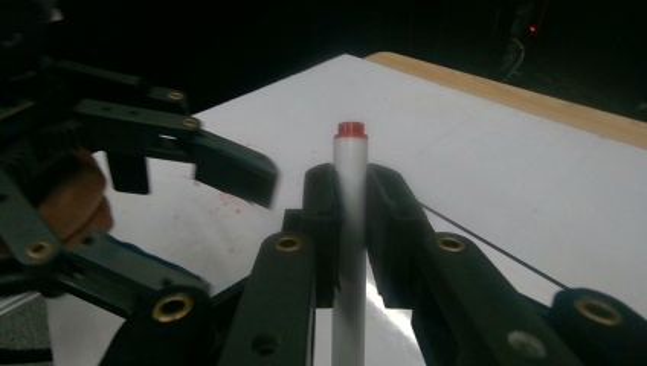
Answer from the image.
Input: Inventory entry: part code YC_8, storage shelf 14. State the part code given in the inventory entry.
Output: The part code is YC_8.
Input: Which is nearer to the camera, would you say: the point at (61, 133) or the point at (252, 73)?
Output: point at (61, 133)
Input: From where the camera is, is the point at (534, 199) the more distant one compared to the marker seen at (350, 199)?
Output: yes
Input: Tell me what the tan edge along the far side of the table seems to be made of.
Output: Wood, by the look of it.
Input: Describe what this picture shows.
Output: A dark gripper holds a white marker with a red end upright over a white tabletop, with another dark gripper and part of a hand at the left.
